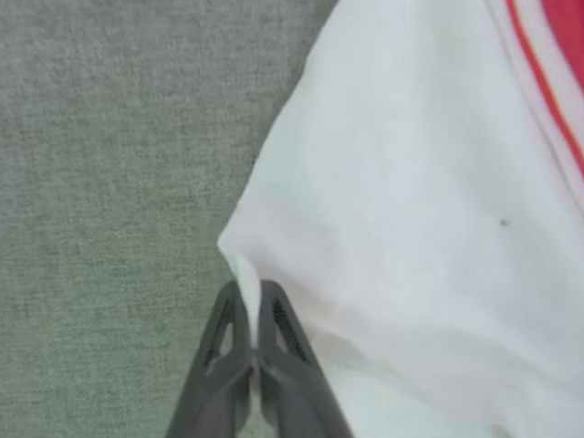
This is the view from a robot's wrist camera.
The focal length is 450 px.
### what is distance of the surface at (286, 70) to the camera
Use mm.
112 mm

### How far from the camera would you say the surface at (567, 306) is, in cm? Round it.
13 cm

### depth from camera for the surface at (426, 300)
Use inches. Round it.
5 in

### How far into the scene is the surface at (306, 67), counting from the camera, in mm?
111 mm

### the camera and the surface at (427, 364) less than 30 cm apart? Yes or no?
Yes

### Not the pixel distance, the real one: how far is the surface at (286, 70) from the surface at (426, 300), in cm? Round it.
7 cm

